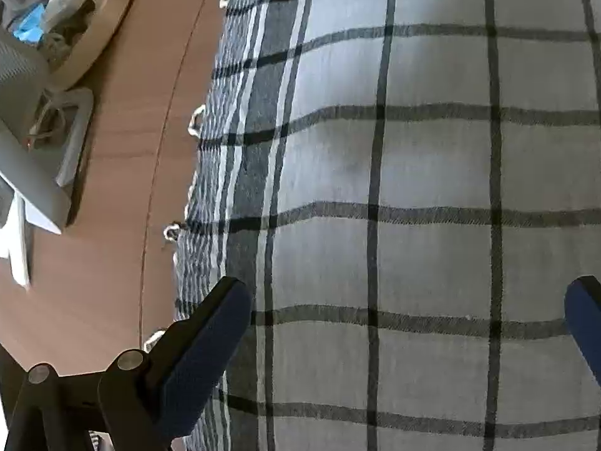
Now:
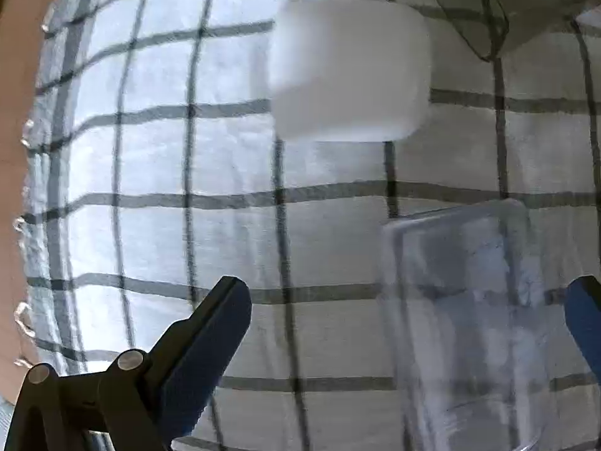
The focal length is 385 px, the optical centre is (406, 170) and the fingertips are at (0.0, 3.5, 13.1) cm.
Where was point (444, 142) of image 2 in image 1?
out of view
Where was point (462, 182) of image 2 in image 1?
out of view
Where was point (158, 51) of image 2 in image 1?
[433, 42]
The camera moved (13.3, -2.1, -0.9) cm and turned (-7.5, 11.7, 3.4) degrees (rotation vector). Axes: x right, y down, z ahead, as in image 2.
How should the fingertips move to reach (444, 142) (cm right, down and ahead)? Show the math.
Match in image 1: out of view, so can't triangulate
Depth: about 20.1 cm
Right of the camera = (x - centre x) * depth / focal length = (444 - 406) * 20.1 / 385 = 2.0 cm
Down from the camera = (y - centre y) * depth / focal length = (142 - 170) * 20.1 / 385 = -1.5 cm
From the fingertips = (right, down, depth) - fingertips = (2.0, -1.5, 20.1) - (0.0, 3.5, 13.1) = (2.0, -5.0, 7.0) cm
Between the fingers? no
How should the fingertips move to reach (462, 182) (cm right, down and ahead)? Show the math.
Match in image 1: out of view, so can't triangulate
Depth: about 19.8 cm
Right of the camera = (x - centre x) * depth / focal length = (462 - 406) * 19.8 / 385 = 2.9 cm
Down from the camera = (y - centre y) * depth / focal length = (182 - 170) * 19.8 / 385 = 0.6 cm
From the fingertips = (right, down, depth) - fingertips = (2.9, 0.6, 19.8) - (0.0, 3.5, 13.1) = (2.9, -2.9, 6.7) cm
Between the fingers? no
